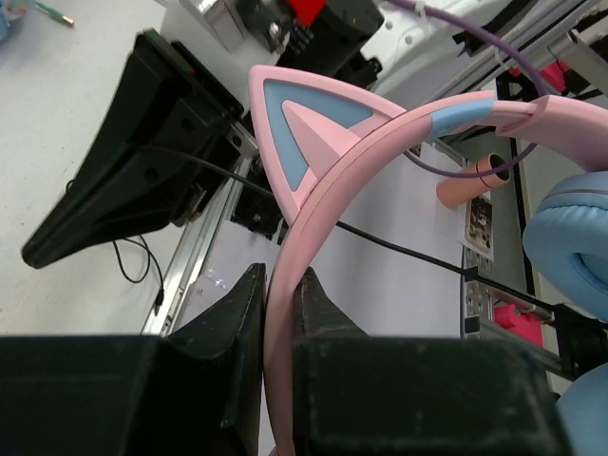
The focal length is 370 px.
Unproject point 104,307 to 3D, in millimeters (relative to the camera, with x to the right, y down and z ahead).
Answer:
(-216, 85, 418)

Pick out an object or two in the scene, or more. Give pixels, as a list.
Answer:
- thin black cable [399,249]

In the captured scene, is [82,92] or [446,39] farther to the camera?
[82,92]

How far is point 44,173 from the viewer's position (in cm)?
43.4

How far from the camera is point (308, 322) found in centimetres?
8.8

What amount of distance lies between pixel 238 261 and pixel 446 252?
0.464m

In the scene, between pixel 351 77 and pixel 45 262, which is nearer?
pixel 45 262

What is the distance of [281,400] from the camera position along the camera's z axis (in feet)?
0.345

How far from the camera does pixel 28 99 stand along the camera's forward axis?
1.493 feet

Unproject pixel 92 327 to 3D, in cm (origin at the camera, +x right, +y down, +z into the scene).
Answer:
(-22.4, 10.5, 40.5)

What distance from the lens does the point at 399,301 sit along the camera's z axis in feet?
2.139

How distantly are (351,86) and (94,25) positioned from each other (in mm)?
582

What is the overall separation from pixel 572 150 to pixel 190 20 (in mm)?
162

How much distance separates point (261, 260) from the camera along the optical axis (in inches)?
21.19

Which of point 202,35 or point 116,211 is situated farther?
point 116,211

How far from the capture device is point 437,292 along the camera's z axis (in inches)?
27.99

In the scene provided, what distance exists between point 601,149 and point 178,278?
1.432ft

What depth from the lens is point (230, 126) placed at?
18.9 cm
